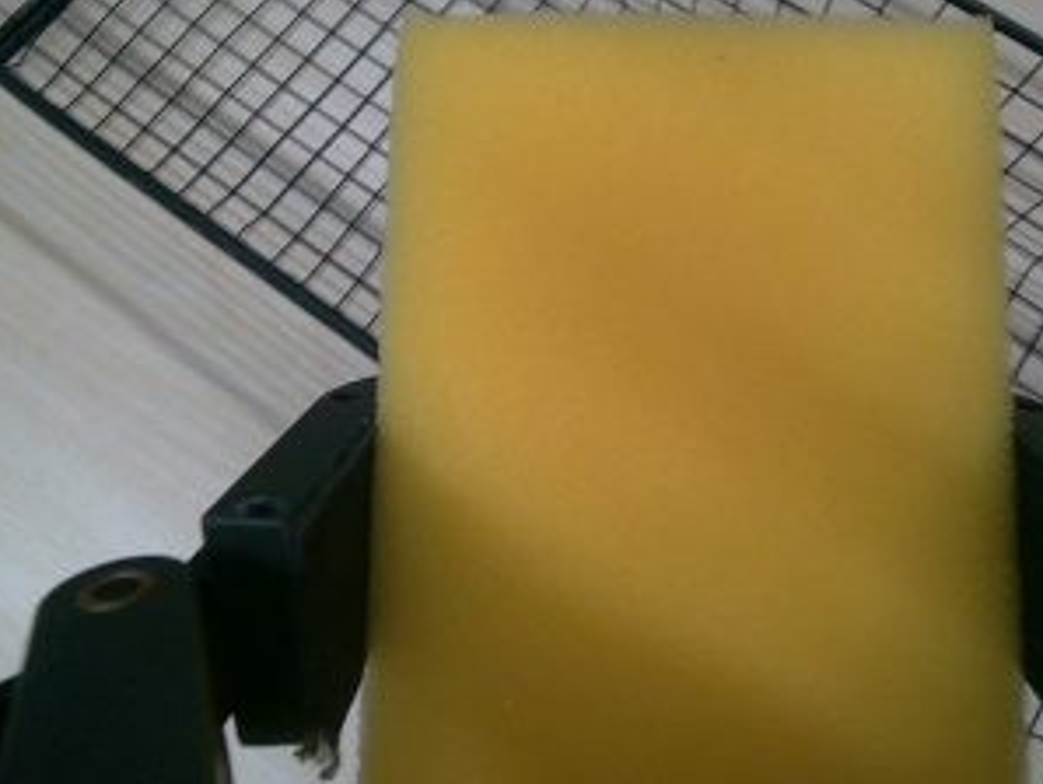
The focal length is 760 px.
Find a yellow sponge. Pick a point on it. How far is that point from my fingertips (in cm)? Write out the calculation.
Where the fingertips would meet: at (656, 422), depth ≈ 11.2 cm
Yellow sponge: at (694, 579), depth ≈ 7.5 cm
Ahead = object depth − fingertip depth = 7.5 − 11.2 = -3.7 cm
Right of the fingertips ≈ 0.1 cm
Down from the fingertips ≈ 1.3 cm
Straight-line distance = √(ahead² + right² + down²) = √((-3.7)² + 0.1² + 1.3²) = 3.9 cm
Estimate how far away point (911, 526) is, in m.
0.076
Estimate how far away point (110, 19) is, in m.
0.257
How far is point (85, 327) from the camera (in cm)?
23.3
